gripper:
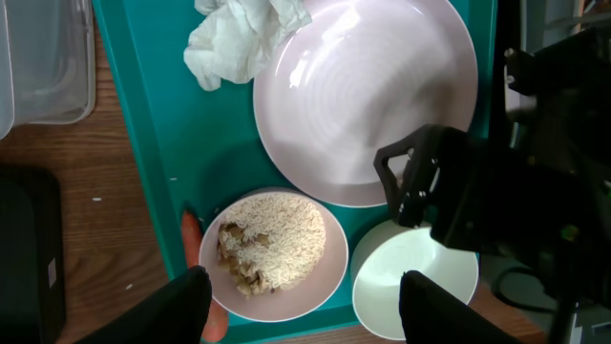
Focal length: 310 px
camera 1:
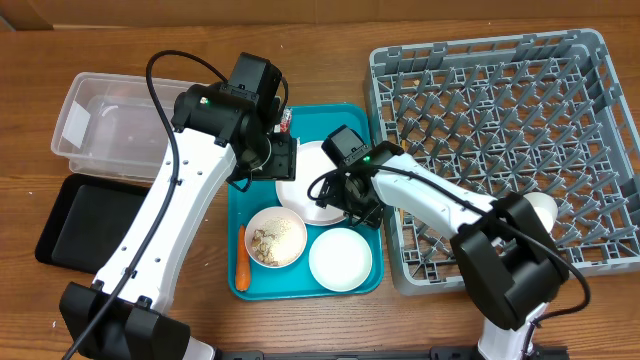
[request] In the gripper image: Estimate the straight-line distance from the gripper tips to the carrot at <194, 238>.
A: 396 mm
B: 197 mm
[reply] B
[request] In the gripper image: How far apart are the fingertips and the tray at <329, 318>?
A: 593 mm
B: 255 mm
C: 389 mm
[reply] B
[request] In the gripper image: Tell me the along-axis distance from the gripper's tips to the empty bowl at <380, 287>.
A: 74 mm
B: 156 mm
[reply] B
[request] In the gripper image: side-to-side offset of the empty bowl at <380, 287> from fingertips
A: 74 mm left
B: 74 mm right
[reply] B
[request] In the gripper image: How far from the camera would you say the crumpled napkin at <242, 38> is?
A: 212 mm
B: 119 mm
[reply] A
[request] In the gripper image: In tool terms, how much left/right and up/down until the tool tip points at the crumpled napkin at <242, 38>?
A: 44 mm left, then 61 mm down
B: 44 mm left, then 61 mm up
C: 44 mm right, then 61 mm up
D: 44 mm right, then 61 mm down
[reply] B
